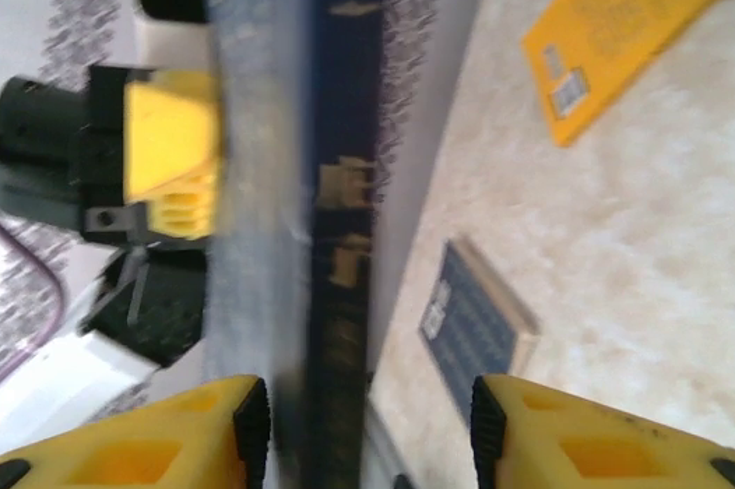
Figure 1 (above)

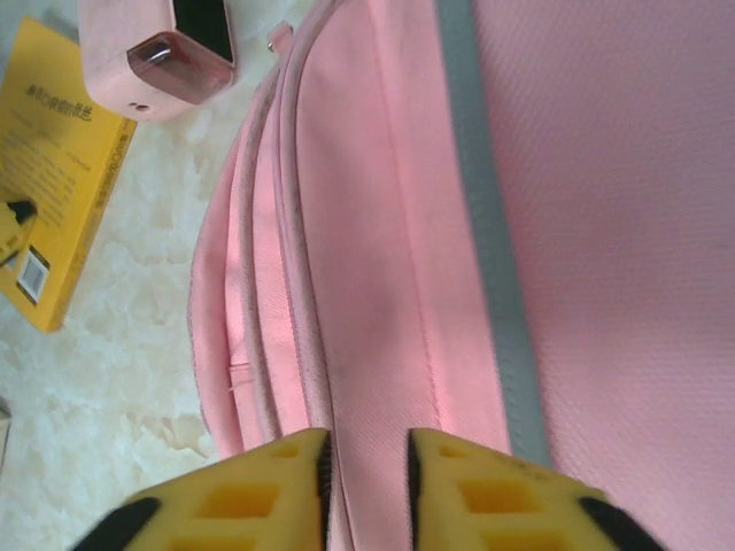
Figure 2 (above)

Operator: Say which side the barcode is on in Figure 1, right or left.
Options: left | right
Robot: right
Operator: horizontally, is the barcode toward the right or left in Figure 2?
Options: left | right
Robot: left
